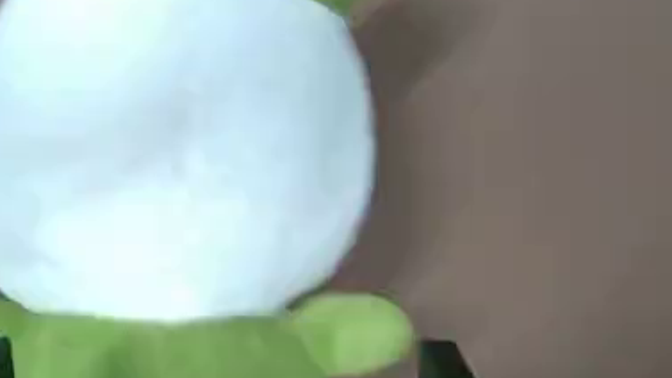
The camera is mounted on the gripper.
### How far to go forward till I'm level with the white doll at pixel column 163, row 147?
3.6 cm.

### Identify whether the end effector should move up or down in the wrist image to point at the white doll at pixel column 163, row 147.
Up.

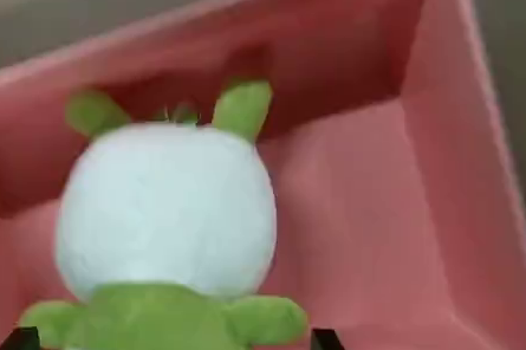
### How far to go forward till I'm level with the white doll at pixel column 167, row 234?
5.7 cm.

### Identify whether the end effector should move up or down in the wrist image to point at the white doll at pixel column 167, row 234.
Up.

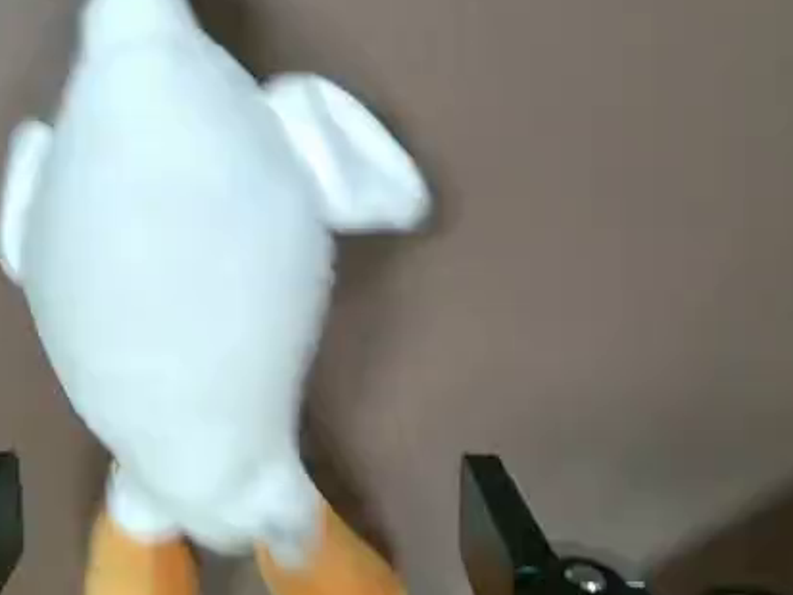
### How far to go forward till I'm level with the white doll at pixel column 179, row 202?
6.9 cm.

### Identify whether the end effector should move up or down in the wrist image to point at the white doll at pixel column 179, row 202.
Up.

